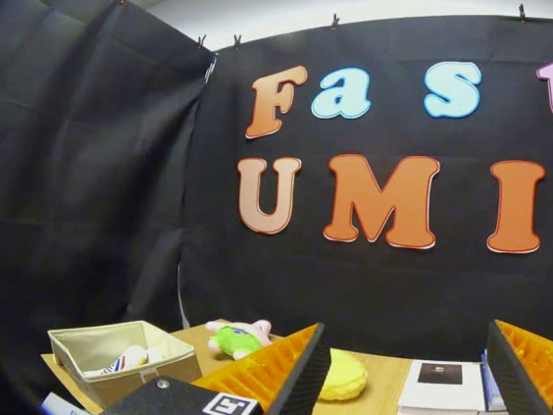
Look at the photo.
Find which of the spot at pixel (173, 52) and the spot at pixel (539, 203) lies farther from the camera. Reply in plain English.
The spot at pixel (173, 52) is further.
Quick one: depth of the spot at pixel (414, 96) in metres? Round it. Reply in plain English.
The spot at pixel (414, 96) sits about 1.0 metres away.
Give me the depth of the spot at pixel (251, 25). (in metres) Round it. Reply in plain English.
Approximately 2.0 metres.
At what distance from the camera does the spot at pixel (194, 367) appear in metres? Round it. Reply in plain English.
Roughly 0.5 metres from the viewpoint.
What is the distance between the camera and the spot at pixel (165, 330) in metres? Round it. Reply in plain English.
It's about 1.3 metres away.
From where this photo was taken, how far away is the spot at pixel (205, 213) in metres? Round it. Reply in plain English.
Roughly 1.4 metres from the viewpoint.
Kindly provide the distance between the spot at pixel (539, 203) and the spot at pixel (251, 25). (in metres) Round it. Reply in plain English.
Approximately 2.3 metres.
